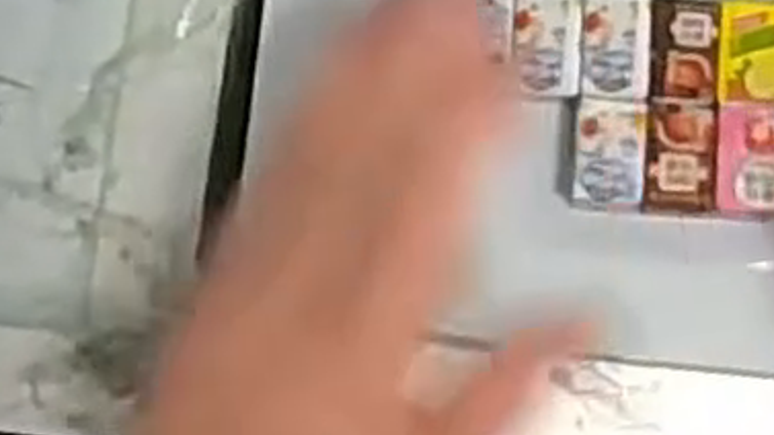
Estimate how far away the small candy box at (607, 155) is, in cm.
34.4
